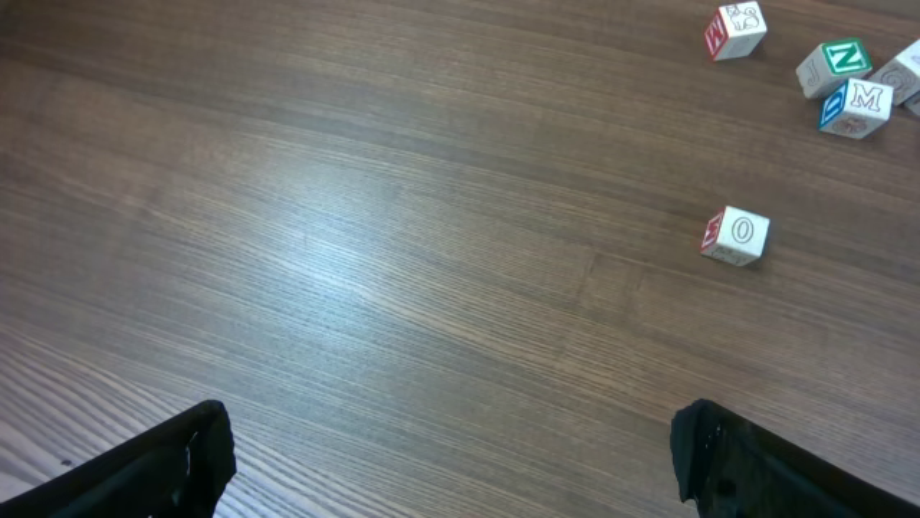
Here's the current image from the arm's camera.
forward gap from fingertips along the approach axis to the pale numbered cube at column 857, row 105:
11.8in
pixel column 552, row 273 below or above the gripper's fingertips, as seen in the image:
above
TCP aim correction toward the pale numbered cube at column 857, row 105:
11.9in right; 0.9in up
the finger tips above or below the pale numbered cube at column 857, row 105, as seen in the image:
below
